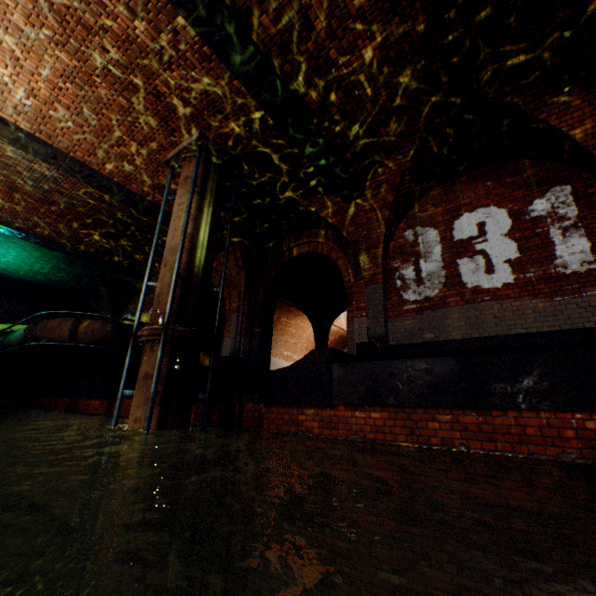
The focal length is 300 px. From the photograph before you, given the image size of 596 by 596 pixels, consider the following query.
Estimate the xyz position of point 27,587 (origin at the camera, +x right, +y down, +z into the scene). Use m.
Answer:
(-6.27, 6.70, 6.91)

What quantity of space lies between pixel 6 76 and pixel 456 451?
954 cm

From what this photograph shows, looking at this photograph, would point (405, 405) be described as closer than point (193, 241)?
Yes

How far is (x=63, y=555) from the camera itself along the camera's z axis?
25.5 feet

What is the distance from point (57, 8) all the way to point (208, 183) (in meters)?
3.25

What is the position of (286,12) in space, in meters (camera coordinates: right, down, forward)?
(-0.17, -4.10, 4.29)

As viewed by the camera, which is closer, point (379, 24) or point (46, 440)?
point (379, 24)

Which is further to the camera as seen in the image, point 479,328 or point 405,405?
point 479,328

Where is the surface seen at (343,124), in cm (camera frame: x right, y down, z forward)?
(89, -344, 589)

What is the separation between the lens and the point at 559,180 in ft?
19.9

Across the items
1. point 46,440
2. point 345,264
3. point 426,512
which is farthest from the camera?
point 46,440

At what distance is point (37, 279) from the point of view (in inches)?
545

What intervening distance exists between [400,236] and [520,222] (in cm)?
250

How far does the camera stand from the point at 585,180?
5809mm

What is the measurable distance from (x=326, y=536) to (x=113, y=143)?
28.5 feet

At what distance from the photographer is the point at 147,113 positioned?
6074 mm

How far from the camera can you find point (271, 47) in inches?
182

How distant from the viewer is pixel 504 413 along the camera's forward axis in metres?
3.71

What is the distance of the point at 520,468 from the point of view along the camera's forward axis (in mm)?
3479

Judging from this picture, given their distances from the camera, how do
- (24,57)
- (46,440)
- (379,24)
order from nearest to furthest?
1. (379,24)
2. (24,57)
3. (46,440)

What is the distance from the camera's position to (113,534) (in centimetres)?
440

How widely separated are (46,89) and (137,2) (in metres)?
2.82

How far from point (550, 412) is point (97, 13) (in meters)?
8.24
